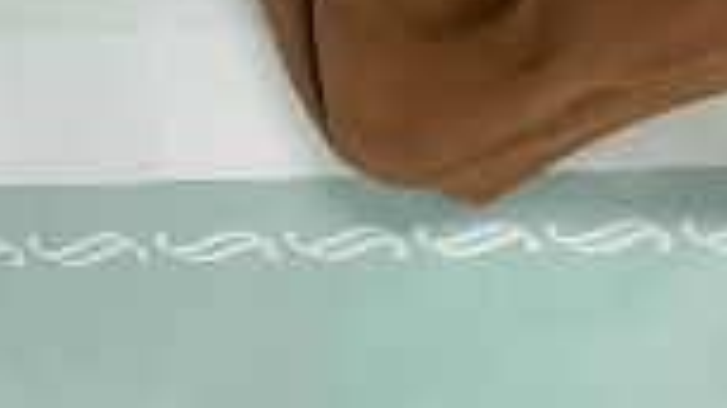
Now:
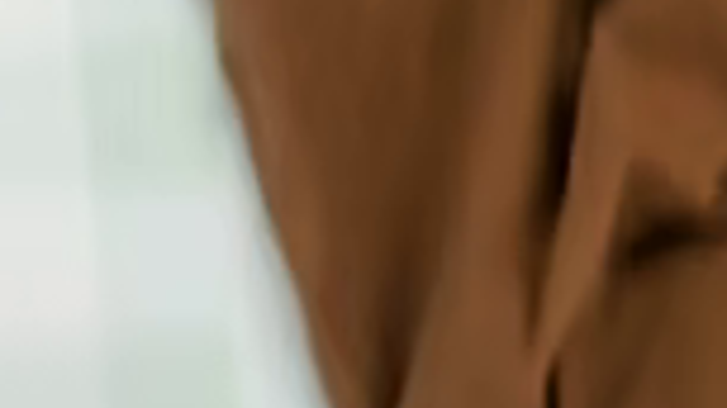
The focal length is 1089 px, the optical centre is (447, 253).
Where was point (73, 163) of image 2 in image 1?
out of view
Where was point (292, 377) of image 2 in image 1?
out of view
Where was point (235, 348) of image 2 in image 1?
out of view
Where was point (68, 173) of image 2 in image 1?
out of view
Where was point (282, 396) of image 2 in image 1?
out of view
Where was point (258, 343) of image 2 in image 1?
out of view
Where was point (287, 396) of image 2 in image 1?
out of view
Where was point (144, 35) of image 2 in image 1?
out of view
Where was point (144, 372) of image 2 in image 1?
out of view
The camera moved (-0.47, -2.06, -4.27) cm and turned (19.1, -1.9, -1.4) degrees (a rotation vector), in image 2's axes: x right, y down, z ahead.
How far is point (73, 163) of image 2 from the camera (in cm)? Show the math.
In image 1: out of view, so can't triangulate
Estimated depth ≈ 32.9 cm
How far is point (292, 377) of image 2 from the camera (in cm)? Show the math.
In image 1: out of view, so can't triangulate
Estimated depth ≈ 33.5 cm
